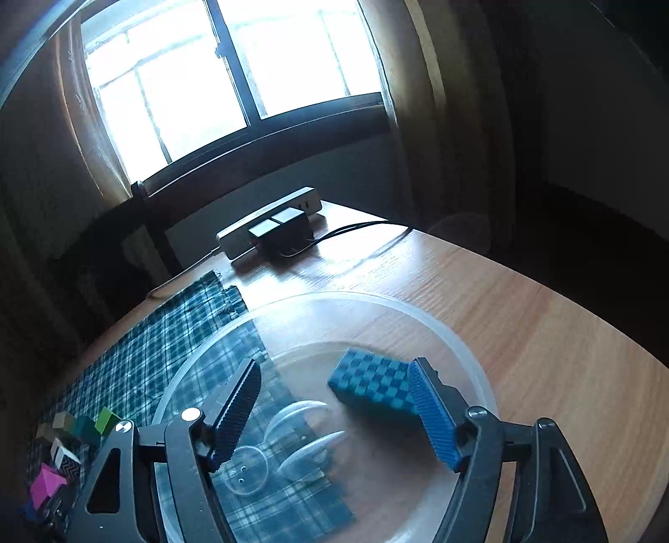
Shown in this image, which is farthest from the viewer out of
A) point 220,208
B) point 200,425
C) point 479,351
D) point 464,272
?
point 220,208

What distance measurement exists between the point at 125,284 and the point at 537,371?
0.83 m

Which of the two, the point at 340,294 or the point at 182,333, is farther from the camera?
the point at 182,333

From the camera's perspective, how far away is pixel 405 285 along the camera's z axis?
0.24m

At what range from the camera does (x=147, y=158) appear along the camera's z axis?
56.6 cm

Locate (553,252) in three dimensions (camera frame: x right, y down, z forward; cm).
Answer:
(131.3, -25.4, 112.7)

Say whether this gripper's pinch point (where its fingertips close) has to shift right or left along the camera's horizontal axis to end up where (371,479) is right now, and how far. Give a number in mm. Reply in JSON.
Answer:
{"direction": "right", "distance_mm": 19}

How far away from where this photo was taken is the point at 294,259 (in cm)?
34.0

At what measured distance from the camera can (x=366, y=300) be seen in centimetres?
19.2

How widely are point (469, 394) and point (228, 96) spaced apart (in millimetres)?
948

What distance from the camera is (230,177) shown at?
0.63 m

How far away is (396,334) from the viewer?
19.1 centimetres

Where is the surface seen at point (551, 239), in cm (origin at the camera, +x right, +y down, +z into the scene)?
(139.4, -35.4, 120.9)

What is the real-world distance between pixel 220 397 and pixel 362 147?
88.5cm

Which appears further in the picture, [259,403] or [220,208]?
[220,208]

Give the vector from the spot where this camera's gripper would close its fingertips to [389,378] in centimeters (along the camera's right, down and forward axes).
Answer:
(2.8, 1.0, 0.7)

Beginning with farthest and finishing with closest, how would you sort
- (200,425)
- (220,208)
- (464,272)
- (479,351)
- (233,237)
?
(220,208) > (233,237) > (464,272) > (479,351) > (200,425)

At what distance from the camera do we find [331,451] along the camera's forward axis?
13.9 cm

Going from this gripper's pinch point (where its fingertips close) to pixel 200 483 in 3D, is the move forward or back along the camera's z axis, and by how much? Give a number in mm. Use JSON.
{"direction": "back", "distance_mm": 85}

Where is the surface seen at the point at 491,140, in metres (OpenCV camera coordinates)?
(0.718, -0.712, 0.872)

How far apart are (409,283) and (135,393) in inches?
13.01

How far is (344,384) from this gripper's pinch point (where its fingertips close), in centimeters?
1.9

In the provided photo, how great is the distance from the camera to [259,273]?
337mm

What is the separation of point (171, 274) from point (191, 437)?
0.66m

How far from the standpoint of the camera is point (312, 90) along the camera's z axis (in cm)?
71.7

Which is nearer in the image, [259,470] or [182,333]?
[259,470]
